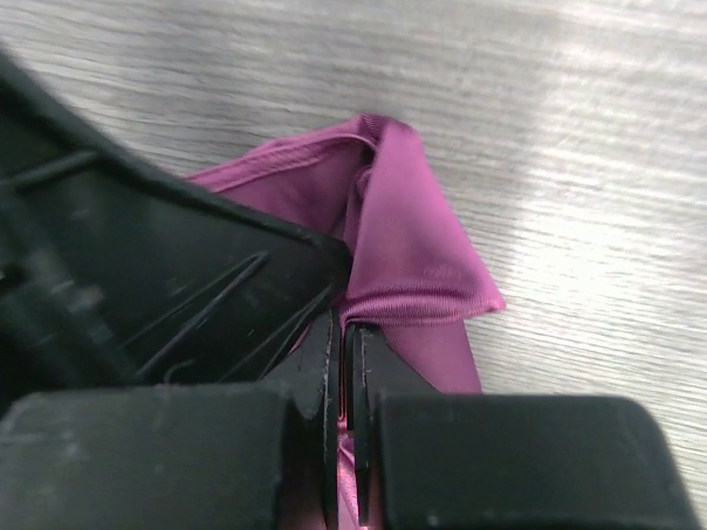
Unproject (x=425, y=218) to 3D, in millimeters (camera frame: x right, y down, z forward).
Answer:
(21, -13, 131)

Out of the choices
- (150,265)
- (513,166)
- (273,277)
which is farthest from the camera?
(513,166)

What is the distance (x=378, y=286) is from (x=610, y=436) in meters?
0.099

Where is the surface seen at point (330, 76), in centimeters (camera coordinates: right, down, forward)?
(-0.7, -6.1, 14.8)

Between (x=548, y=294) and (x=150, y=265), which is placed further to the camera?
(x=548, y=294)

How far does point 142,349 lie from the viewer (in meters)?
0.094

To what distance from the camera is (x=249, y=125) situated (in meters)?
0.155

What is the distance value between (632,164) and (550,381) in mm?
78

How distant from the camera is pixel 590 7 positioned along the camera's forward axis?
0.436 ft

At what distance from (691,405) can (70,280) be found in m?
0.189

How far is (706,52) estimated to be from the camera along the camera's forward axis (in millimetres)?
131

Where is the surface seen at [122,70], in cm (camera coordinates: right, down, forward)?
(-7.9, -6.7, 15.7)

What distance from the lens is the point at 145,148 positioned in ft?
0.533

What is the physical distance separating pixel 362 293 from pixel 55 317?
0.254 feet

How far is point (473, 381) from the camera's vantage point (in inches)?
6.26

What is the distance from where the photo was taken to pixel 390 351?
0.106m

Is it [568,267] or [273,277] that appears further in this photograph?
[568,267]

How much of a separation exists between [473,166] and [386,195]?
3.4cm

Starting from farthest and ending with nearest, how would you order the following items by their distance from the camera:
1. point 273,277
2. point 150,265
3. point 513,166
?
point 513,166
point 273,277
point 150,265

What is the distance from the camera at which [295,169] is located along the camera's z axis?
15.4cm

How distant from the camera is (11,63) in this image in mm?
71

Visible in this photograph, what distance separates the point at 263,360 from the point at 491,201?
0.288 ft

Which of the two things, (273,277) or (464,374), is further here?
(464,374)
